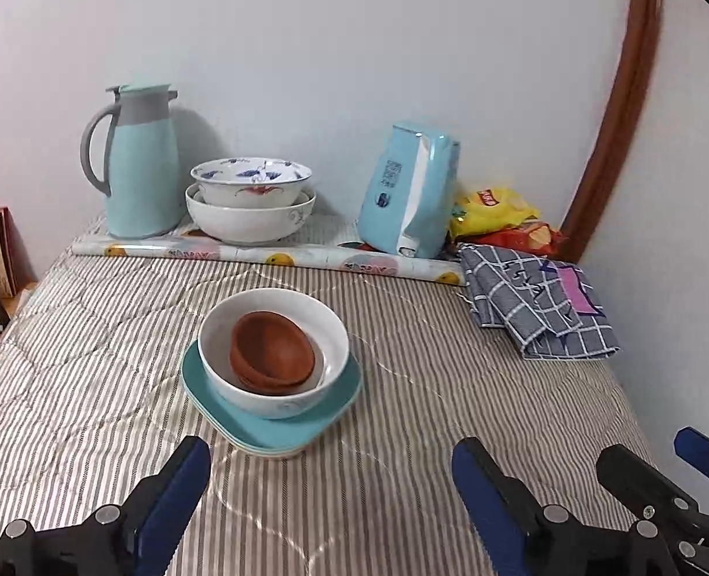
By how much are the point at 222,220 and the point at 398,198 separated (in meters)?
0.249

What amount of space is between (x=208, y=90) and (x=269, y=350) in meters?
0.472

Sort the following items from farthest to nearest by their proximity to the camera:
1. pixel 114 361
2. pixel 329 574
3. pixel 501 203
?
pixel 501 203
pixel 114 361
pixel 329 574

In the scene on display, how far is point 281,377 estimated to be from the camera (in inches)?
11.16

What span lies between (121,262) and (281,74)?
38.7 centimetres

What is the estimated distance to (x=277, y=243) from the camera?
0.515 meters

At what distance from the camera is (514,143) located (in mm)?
617

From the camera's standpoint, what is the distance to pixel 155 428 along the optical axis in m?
0.261

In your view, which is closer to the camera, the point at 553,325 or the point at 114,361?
the point at 114,361

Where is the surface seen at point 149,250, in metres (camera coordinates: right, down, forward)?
(-0.286, -0.063, 0.444)

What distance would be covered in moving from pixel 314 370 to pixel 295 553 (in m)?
0.151

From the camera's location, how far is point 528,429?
34.6cm

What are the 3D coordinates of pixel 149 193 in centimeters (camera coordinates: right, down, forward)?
(-30.0, -15.3, 45.8)

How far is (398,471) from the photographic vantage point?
0.279 m

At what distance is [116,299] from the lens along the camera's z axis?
374 millimetres

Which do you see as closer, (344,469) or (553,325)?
(344,469)

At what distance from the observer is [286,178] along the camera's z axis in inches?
22.28

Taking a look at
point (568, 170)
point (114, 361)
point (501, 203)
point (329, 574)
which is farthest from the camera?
point (568, 170)

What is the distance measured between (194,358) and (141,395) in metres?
0.074

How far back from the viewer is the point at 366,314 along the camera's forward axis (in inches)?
17.47

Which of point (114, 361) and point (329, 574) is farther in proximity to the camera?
point (114, 361)

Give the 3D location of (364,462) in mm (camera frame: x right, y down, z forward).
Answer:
(10, 149, 282)

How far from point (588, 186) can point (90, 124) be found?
92.0 centimetres
